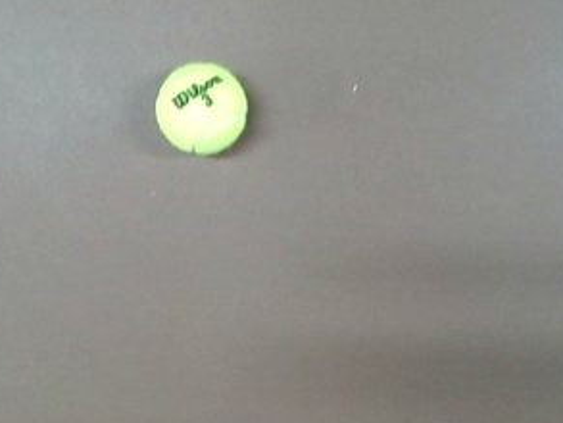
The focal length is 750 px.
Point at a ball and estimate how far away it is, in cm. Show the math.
Location: (202, 102)
Opposite edges: (201, 62), (201, 154)
Size in the image = 154 - 62 = 92 px
Real size ≈ 6.8 cm
Distance = focal length · real size / size in the image = 750 · 6.8 / 92 = 55.4 cm
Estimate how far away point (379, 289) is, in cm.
61.7
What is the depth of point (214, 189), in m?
0.608
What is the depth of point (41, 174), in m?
0.607
